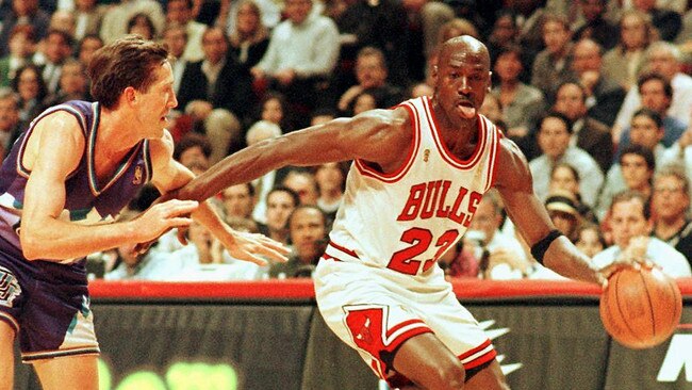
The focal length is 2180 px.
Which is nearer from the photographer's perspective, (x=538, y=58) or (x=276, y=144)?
(x=276, y=144)

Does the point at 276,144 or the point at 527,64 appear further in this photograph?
the point at 527,64

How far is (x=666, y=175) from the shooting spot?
47.9 ft

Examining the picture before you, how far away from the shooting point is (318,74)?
21.1m

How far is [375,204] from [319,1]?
535 inches

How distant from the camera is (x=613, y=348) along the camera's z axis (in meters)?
10.7

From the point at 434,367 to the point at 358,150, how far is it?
109 centimetres

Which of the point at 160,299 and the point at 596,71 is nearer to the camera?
the point at 160,299

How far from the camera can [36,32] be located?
25.7 metres

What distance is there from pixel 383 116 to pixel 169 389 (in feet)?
11.0

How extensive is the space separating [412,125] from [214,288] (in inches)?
126

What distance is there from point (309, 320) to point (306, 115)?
353 inches

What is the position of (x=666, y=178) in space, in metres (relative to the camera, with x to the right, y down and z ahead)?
(2.14, -0.11, 14.52)

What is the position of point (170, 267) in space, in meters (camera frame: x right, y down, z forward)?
(-1.27, 0.53, 15.78)

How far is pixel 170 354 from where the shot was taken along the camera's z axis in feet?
40.2

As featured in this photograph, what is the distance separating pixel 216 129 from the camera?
66.2 feet

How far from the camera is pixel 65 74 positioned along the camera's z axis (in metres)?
22.1

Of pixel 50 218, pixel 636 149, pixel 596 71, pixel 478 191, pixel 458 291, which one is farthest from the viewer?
pixel 596 71

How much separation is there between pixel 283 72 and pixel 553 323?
10510mm

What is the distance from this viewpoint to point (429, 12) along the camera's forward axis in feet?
67.6

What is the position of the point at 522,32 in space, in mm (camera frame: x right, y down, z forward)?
(1690, -1557, 20891)

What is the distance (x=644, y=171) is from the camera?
15.6m

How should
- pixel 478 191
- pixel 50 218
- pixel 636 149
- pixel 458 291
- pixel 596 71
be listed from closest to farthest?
pixel 50 218
pixel 478 191
pixel 458 291
pixel 636 149
pixel 596 71
